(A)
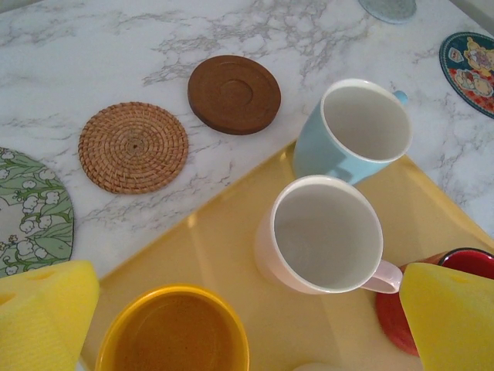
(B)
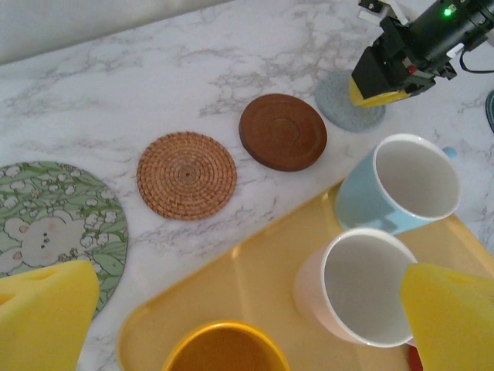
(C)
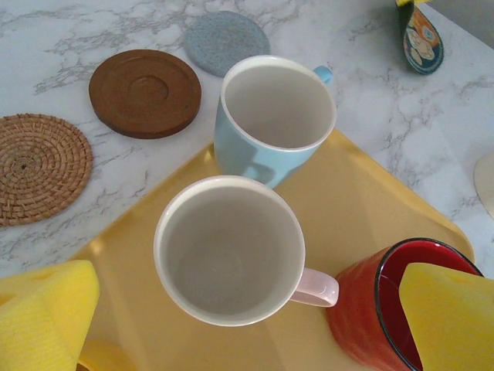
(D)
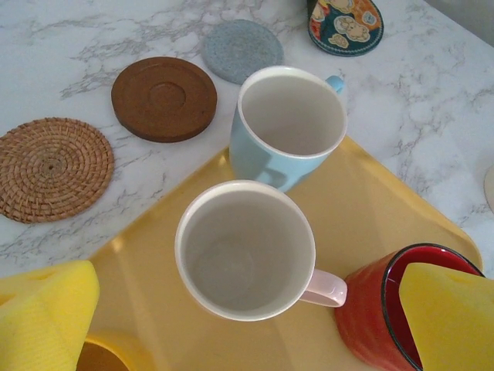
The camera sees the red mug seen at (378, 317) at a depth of 0.192 metres.
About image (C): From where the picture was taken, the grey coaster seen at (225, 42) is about 0.365 metres away.
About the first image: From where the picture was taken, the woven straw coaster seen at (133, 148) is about 0.307 metres away.
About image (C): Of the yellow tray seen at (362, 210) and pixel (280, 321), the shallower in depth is pixel (280, 321).
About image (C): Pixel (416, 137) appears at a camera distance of 0.368 metres.
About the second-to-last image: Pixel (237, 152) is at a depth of 0.212 metres.
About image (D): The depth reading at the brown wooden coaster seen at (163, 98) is 0.322 metres.
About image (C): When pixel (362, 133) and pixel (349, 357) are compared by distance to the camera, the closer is pixel (349, 357).
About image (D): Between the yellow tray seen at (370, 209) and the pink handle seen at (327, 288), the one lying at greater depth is the yellow tray.
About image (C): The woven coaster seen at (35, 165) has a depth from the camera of 0.257 metres.
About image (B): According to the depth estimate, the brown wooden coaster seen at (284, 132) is 0.373 metres from the camera.
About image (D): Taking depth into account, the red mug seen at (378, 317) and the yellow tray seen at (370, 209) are 0.145 metres apart.
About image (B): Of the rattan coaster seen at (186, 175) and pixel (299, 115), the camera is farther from pixel (299, 115).
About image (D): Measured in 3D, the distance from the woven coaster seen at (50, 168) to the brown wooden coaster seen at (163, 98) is 0.129 metres.
